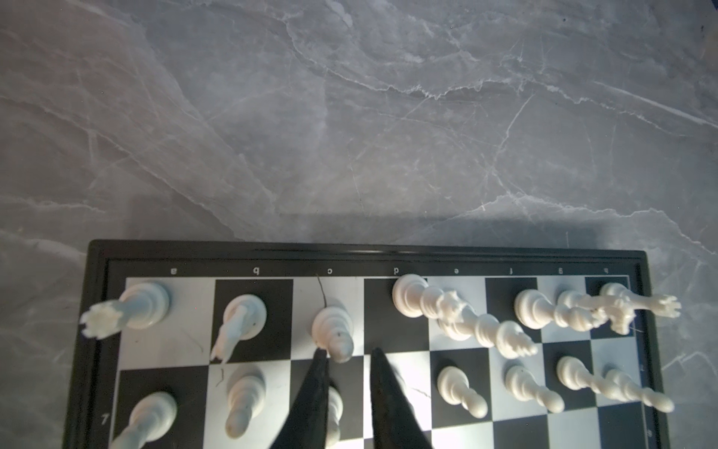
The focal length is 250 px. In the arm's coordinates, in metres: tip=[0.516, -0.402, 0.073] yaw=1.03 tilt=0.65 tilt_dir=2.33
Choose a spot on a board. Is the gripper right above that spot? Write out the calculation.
Board: pixel (128, 365)
Where the gripper would land: (329, 330)
Gap right in the image ≈ -0.088 m
Gap up in the image ≈ -0.005 m
Image right, in the arm's axes = (cos(yaw), sin(yaw)) = (cos(1.03), sin(1.03)) = (0.515, 0.857)
Image up, in the arm's axes = (-sin(yaw), cos(yaw)) = (-0.857, 0.515)
Move = gap right × image right + gap up × image up = -0.088 × (0.515, 0.857) + (-0.005) × (-0.857, 0.515) = (-0.041, -0.078) m
Target = tip + move = (0.516, -0.402) + (-0.041, -0.078) = (0.475, -0.480) m
Length of the move = √((-0.041)² + (-0.078)²) = 0.088 m
Lined up (within 0.02 m)? 0.088 ≥ 0.02, so no
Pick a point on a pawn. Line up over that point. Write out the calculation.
Pawn: pixel (452, 384)
Where the gripper would land: (329, 330)
Gap right in the image ≈ 0.058 m
Gap up in the image ≈ -0.021 m
Image right, in the arm's axes = (cos(yaw), sin(yaw)) = (cos(1.03), sin(1.03)) = (0.515, 0.857)
Image up, in the arm's axes = (-sin(yaw), cos(yaw)) = (-0.857, 0.515)
Move = gap right × image right + gap up × image up = 0.058 × (0.515, 0.857) + (-0.021) × (-0.857, 0.515) = (0.048, 0.039) m
Target = tip + move = (0.516, -0.402) + (0.048, 0.039) = (0.564, -0.363) m
Length of the move = √(0.048² + 0.039²) = 0.062 m
Lined up to begin with (within 0.02 m)? 0.062 ≥ 0.02, so no
